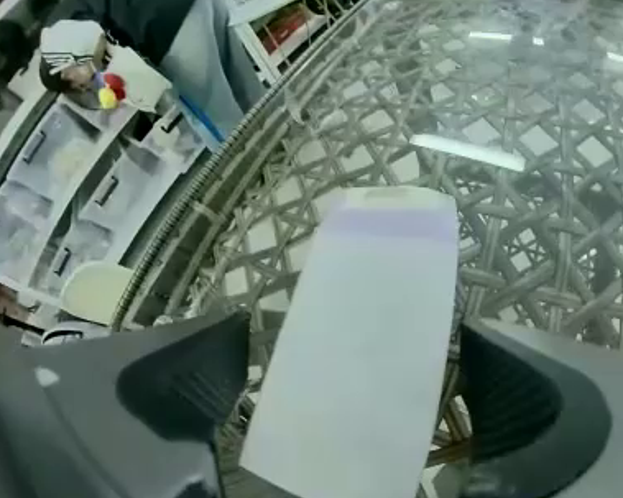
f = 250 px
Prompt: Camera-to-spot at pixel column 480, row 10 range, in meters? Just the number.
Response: 0.17

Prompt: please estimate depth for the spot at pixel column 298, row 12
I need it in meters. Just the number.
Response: 1.46

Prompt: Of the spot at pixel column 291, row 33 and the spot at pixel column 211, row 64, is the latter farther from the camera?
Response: No

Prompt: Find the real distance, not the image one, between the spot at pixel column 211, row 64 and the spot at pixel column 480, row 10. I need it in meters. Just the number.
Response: 0.72

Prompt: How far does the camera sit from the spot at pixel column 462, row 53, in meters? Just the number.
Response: 0.17

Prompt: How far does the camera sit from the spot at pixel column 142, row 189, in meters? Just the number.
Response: 1.31

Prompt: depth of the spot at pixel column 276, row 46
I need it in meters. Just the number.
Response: 1.51

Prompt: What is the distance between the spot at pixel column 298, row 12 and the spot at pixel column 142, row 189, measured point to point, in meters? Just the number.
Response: 1.77

